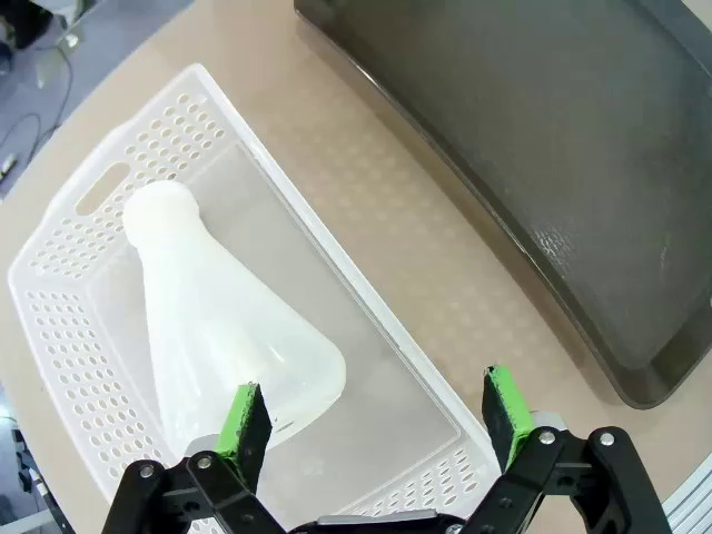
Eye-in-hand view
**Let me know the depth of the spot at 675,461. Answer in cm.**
20.2 cm.

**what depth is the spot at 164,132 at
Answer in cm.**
23.1 cm.

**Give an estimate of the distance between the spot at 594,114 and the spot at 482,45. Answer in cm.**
9.7 cm.

